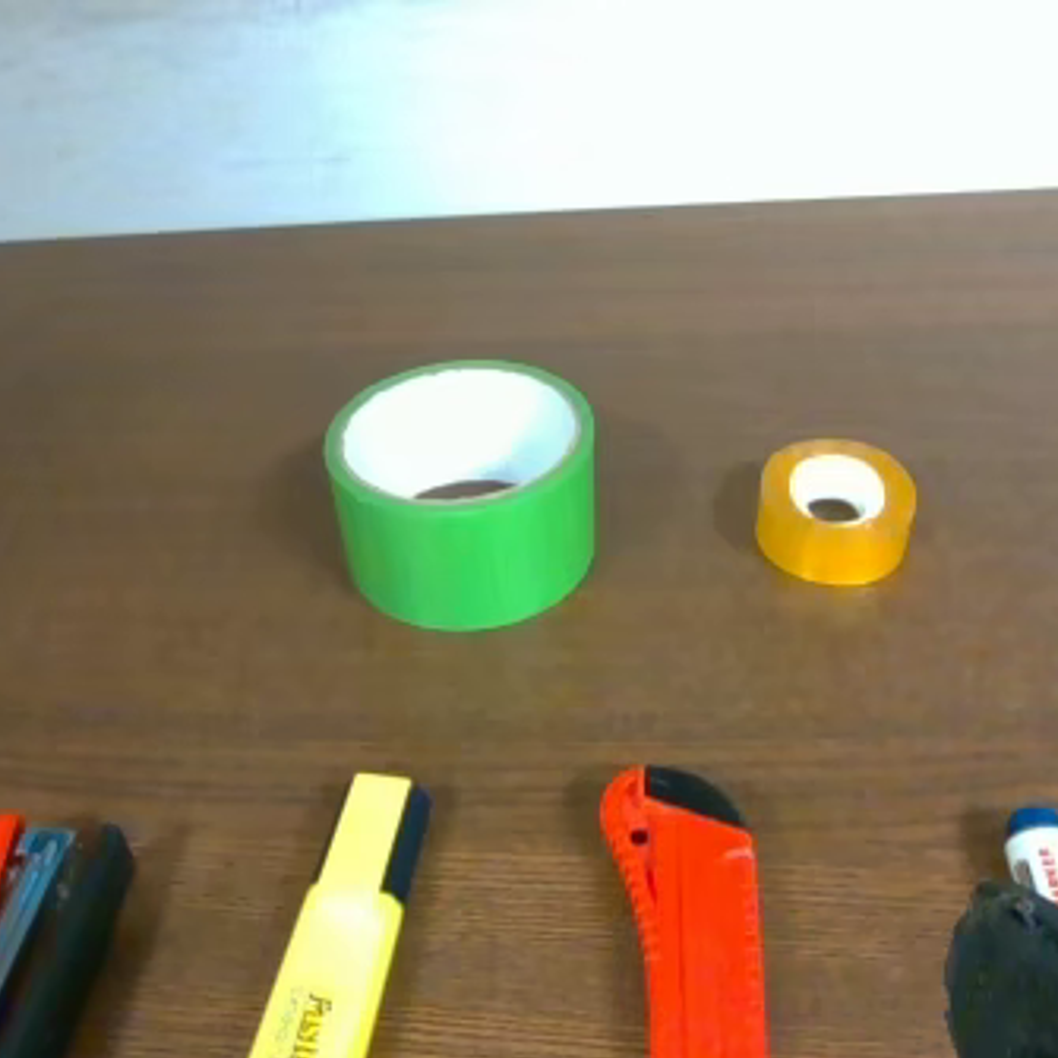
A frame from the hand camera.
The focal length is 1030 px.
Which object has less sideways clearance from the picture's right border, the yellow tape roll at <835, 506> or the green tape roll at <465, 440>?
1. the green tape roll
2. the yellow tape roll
2
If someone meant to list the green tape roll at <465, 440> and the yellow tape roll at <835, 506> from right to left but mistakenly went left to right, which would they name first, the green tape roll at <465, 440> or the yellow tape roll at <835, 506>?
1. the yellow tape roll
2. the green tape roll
2
